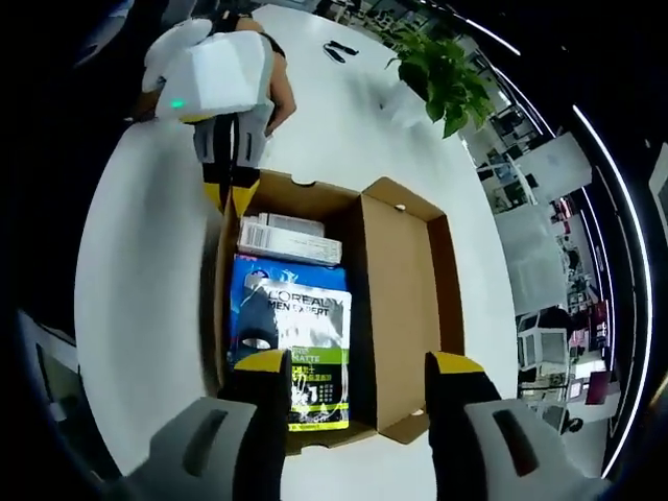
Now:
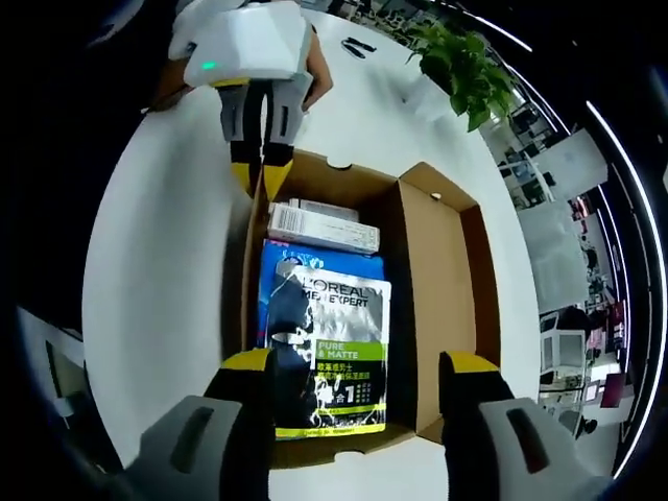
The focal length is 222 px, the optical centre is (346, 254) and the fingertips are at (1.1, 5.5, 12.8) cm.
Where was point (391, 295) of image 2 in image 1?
[352, 305]
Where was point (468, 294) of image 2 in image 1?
[432, 300]
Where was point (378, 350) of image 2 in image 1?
[338, 354]
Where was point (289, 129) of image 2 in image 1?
[253, 154]
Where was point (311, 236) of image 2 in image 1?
[276, 251]
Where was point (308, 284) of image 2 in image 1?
[273, 295]
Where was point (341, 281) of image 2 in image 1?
[304, 292]
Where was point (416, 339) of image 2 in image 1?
[374, 344]
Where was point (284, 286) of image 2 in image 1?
[252, 297]
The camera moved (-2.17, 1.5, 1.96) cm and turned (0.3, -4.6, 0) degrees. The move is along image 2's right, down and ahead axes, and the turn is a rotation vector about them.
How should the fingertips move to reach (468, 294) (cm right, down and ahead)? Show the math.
Match in image 1: (432, 300)
Lens distortion: too large to triangulate
Depth ≈ 28.3 cm
Right of the camera ≈ 17.6 cm
Down from the camera ≈ 5.8 cm
Offset = (right, down, depth) - fingertips = (17.6, 5.8, 28.3) - (1.1, 5.5, 12.8) = (16.5, 0.3, 15.5) cm
Between the fingers? no
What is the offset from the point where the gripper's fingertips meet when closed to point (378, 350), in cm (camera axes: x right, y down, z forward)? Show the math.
Match in image 1: (338, 354)
Lens distortion: too large to triangulate
Depth ≈ 20.4 cm
Right of the camera ≈ 3.2 cm
Down from the camera ≈ 9.5 cm
Offset = (right, down, depth) - fingertips = (3.2, 9.5, 20.4) - (1.1, 5.5, 12.8) = (2.1, 4.0, 7.6) cm
Between the fingers? no
